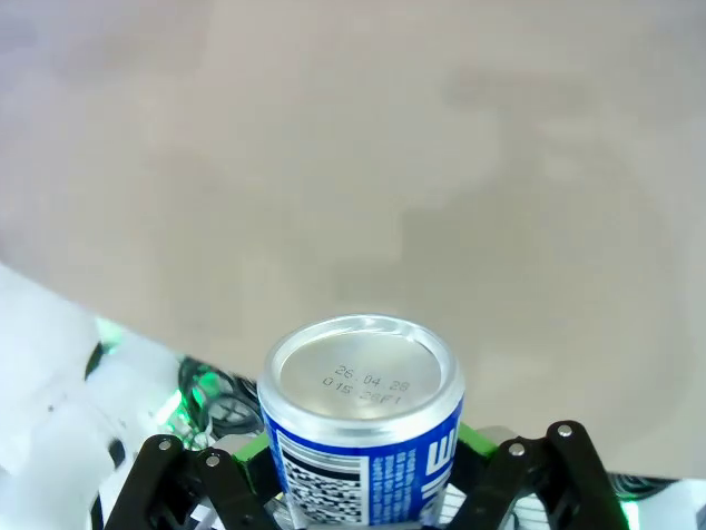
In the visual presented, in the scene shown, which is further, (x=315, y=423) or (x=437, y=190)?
(x=437, y=190)

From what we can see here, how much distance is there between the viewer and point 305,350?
10.3cm

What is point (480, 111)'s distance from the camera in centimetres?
18.9

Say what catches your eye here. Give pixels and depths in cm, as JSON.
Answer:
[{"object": "blue can", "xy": [363, 444], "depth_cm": 8.1}]

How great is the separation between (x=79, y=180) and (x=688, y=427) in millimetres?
512

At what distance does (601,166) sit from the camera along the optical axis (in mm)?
180

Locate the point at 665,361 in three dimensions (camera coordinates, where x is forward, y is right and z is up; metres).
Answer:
(0.202, 0.202, -0.061)

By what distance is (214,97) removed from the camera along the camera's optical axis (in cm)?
21.9

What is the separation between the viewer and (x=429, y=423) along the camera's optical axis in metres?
0.084

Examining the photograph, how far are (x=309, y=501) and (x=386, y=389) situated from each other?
0.126ft

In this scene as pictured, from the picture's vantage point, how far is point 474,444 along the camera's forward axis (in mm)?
104

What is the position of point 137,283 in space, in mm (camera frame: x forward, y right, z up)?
(292, -172, -14)

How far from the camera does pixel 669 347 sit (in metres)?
0.198

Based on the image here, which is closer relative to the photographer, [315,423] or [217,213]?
[315,423]

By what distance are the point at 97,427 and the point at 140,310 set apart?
26.1 cm

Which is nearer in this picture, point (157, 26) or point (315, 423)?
point (315, 423)

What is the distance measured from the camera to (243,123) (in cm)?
22.1

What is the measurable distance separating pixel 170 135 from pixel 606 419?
348 millimetres
